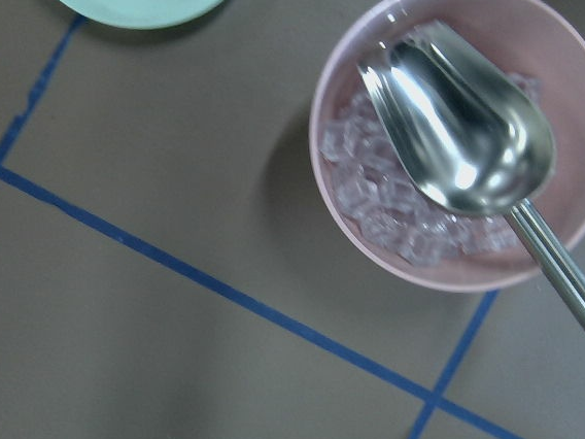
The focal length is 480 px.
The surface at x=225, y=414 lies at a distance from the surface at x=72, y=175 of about 223 millimetres.
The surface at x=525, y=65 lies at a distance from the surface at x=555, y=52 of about 21 millimetres.
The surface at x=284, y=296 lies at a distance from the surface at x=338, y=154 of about 125 millimetres.
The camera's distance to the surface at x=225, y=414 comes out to 383 millimetres.
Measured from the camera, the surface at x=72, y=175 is 372 millimetres away.
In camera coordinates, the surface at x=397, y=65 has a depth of 302 millimetres.
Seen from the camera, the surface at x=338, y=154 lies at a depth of 336 millimetres.
